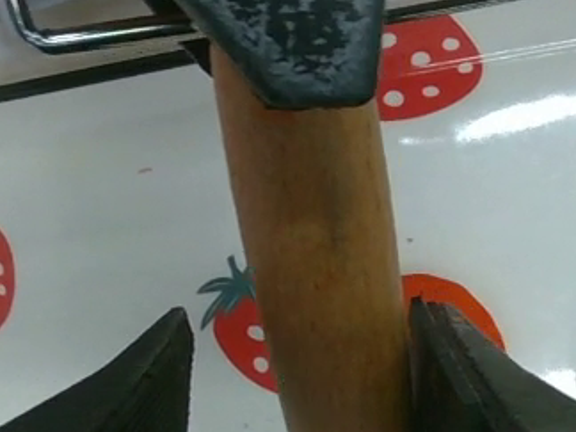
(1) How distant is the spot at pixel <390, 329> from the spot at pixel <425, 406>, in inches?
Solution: 0.8 in.
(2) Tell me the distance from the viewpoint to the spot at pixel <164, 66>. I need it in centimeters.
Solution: 32.5 cm.
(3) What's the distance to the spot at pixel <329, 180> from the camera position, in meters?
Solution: 0.106 m.
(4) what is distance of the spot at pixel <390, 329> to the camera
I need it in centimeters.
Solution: 12.1 cm.
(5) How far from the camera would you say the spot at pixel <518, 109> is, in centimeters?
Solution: 30.1 cm.
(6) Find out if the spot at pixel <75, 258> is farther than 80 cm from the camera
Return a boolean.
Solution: False
